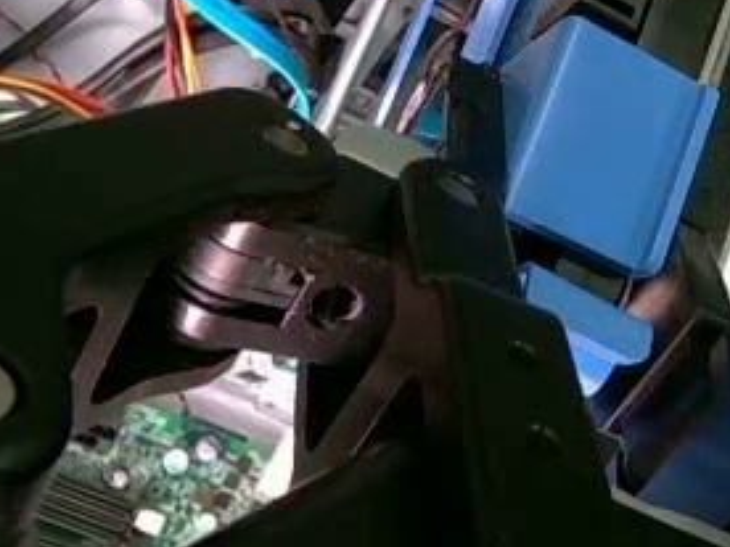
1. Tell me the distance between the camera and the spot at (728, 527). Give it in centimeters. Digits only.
9.7
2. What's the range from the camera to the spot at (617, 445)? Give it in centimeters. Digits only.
12.2
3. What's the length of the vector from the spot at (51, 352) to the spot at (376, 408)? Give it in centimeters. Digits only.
3.6
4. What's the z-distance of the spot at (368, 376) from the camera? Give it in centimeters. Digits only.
10.6
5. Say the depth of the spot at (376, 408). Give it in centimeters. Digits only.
10.2
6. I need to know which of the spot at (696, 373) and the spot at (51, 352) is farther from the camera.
spot at (696, 373)
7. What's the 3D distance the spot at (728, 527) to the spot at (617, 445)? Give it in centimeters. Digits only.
2.6
